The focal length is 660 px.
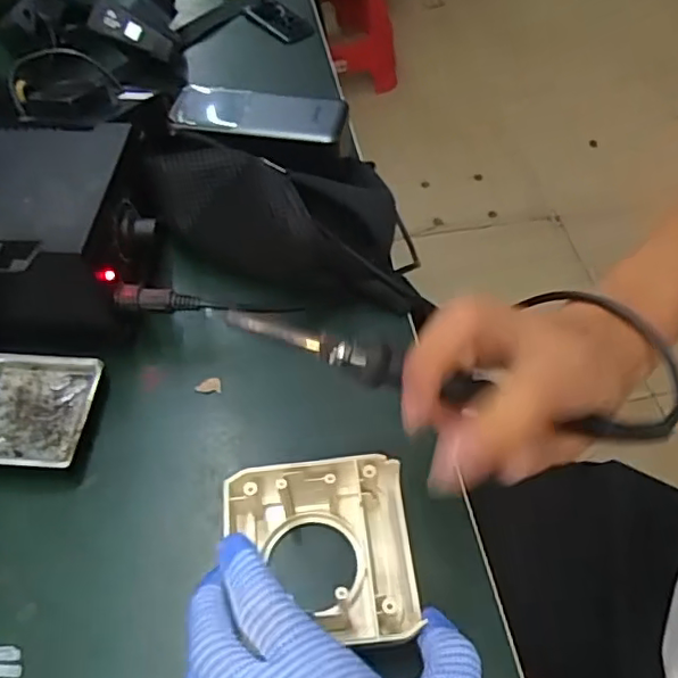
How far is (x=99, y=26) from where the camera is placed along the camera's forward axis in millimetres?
560

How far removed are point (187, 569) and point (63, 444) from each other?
0.10 metres

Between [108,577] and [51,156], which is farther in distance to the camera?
[51,156]

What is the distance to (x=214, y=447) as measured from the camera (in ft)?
1.24

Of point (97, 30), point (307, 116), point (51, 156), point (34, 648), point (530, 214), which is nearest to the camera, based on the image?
point (34, 648)

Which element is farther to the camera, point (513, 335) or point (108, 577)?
point (108, 577)

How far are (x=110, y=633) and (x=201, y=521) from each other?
6.7cm

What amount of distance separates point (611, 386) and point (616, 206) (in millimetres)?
1430

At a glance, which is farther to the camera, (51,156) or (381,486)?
(51,156)

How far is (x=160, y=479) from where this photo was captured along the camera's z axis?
1.197ft

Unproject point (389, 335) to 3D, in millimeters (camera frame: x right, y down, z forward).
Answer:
(34, -3, 438)

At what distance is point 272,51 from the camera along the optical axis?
63.3 centimetres

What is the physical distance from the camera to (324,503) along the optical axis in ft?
1.17

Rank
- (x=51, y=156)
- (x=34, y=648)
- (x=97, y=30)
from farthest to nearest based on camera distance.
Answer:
(x=97, y=30) > (x=51, y=156) > (x=34, y=648)

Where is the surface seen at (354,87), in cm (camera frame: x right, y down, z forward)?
(4.5, -73.3, 190.7)

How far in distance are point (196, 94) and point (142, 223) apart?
15.1 centimetres

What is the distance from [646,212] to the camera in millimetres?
1555

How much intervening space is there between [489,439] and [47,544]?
9.56 inches

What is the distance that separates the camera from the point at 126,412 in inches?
15.24

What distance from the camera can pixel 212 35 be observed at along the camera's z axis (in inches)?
25.14

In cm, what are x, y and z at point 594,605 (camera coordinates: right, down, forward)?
(21.0, 21.9, 53.9)

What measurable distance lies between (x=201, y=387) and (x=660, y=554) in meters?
0.40

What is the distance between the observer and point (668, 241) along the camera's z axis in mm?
379
